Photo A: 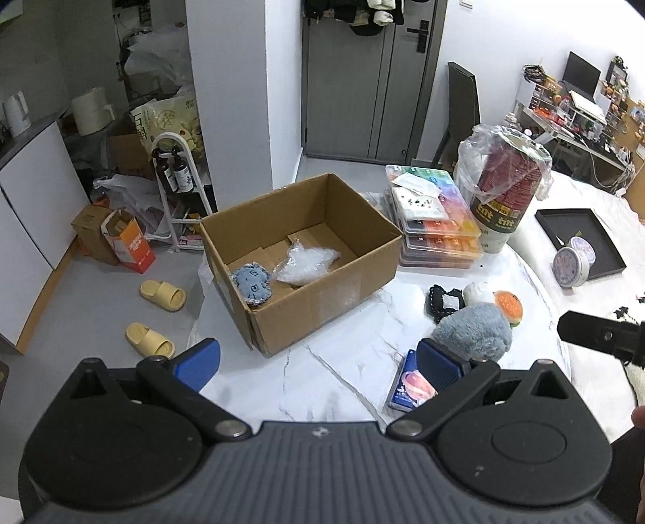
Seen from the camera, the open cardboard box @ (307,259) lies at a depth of 40 centimetres.
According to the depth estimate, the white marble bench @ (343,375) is 33 centimetres from the camera.
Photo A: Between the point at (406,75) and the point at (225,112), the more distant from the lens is the point at (406,75).
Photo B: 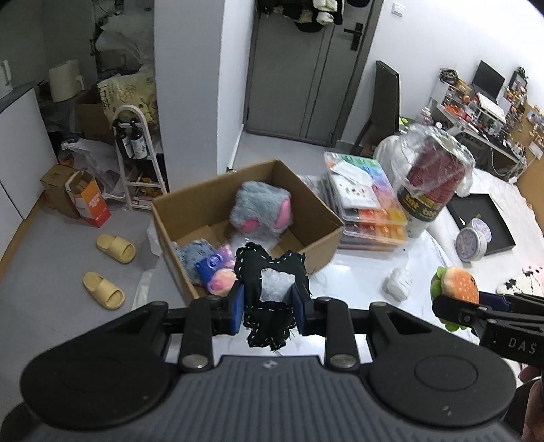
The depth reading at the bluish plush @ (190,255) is 33 centimetres.
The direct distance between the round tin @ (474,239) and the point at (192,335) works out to 104 centimetres.
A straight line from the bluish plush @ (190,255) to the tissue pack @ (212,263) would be 4 centimetres long.
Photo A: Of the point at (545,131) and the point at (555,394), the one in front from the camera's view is the point at (555,394).
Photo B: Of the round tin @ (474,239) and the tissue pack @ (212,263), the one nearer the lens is the tissue pack.
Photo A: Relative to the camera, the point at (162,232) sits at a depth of 126 centimetres.
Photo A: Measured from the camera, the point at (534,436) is 5 centimetres away.
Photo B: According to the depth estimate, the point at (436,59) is 123 centimetres from the camera.
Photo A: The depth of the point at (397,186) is 47 centimetres.
